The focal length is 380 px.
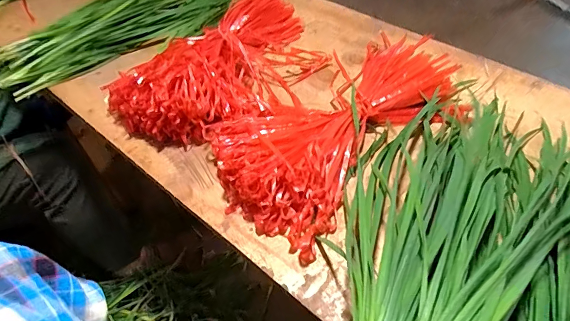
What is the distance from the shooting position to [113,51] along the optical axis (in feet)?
2.121

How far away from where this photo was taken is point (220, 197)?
45.3 centimetres

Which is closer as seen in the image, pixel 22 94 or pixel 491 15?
pixel 22 94

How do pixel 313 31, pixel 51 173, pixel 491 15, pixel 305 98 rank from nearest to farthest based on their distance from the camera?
1. pixel 305 98
2. pixel 313 31
3. pixel 51 173
4. pixel 491 15

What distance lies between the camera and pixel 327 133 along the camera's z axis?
45.1 cm

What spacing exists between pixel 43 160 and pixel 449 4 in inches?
72.49

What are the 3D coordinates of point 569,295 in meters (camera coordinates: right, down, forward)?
(0.239, 0.114, 0.321)

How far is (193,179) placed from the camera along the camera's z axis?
0.471m

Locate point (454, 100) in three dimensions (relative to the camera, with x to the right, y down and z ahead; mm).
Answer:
(223, -79, 504)

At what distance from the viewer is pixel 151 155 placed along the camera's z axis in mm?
506

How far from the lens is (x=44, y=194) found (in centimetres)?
74.6

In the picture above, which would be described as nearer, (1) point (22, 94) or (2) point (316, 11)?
(1) point (22, 94)

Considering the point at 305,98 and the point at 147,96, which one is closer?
the point at 147,96

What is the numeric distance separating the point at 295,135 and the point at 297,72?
0.569 ft

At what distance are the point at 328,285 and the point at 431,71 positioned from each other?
319mm

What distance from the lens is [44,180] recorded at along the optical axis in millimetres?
732

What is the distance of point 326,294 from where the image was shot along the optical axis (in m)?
0.374

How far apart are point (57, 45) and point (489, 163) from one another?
661mm

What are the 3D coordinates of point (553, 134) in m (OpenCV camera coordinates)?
(0.336, -0.033, 0.478)

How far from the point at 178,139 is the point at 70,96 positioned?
8.26 inches

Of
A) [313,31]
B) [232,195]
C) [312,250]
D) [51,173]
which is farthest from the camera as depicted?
[51,173]

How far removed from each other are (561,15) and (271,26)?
5.402ft

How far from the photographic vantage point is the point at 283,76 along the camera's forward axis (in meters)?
0.592
